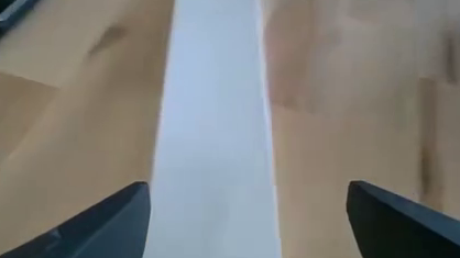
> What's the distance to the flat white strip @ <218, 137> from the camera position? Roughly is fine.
16 centimetres.
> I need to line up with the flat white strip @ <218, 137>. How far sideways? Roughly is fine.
Just about 1 centimetre to the left.
